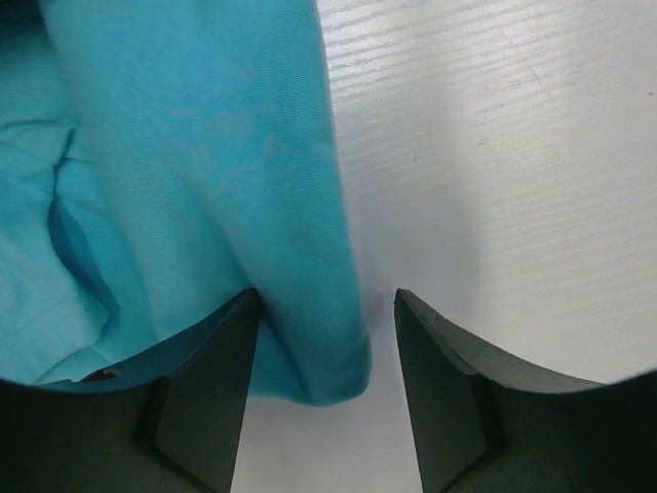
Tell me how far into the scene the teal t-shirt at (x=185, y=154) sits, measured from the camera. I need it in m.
0.130 metres
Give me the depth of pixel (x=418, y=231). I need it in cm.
15.2 centimetres
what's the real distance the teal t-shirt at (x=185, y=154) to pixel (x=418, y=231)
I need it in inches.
3.4 inches
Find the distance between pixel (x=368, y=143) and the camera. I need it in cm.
14.3 centimetres
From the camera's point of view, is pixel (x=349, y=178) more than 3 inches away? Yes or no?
yes
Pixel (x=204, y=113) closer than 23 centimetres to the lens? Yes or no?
yes
